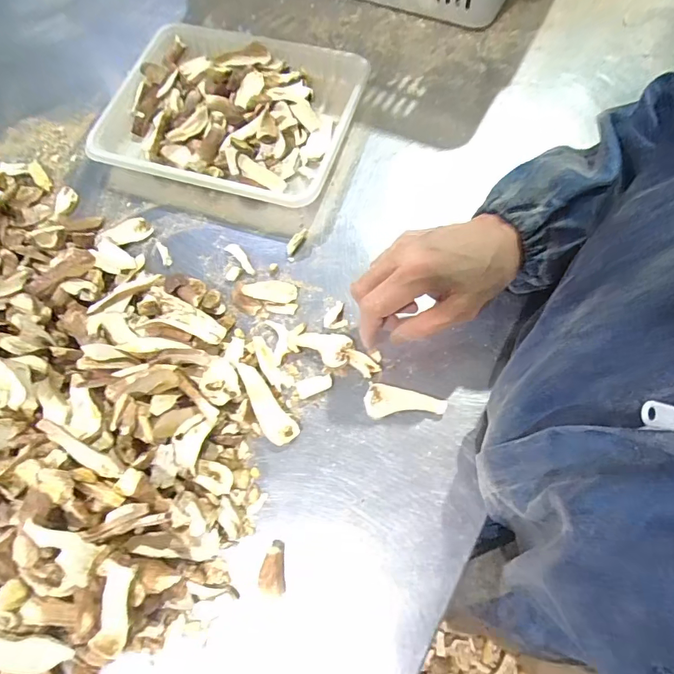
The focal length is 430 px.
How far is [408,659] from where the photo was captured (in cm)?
30.5

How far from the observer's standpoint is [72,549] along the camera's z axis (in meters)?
0.277

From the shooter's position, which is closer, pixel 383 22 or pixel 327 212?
pixel 327 212

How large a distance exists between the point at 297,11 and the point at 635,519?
2.090ft

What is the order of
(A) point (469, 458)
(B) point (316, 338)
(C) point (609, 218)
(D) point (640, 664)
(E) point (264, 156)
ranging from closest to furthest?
(D) point (640, 664) < (C) point (609, 218) < (A) point (469, 458) < (B) point (316, 338) < (E) point (264, 156)

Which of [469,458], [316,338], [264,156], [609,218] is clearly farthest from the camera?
[264,156]

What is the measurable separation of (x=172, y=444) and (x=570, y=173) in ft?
1.095

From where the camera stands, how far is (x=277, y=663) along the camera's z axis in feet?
1.027

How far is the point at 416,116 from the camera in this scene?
470mm

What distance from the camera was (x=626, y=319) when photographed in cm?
20.4

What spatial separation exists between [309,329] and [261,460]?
12.1 cm

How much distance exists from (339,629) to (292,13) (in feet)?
2.200

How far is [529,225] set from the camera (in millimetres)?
290

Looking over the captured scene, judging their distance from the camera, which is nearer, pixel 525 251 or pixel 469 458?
pixel 525 251

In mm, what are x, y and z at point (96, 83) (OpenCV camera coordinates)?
(-328, -346, 589)

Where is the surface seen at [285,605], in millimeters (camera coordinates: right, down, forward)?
(-38, 201, 324)

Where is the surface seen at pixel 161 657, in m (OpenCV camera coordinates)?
(-0.128, 0.234, 0.316)

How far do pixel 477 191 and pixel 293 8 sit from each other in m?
0.342

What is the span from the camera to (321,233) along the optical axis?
43.2 cm

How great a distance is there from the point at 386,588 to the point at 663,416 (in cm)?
23.4

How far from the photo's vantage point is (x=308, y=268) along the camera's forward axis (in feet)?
1.380

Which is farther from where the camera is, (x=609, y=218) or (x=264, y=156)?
(x=264, y=156)

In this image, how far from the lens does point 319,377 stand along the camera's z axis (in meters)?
0.378
